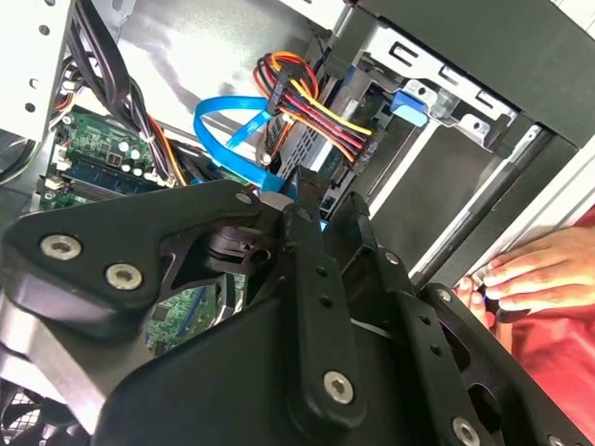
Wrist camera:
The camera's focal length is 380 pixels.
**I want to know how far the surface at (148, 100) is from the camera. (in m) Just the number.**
0.305

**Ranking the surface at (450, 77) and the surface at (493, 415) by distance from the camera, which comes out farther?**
surface at (450, 77)

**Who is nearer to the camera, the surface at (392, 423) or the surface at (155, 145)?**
surface at (392, 423)

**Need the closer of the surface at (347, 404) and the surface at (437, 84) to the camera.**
surface at (347, 404)

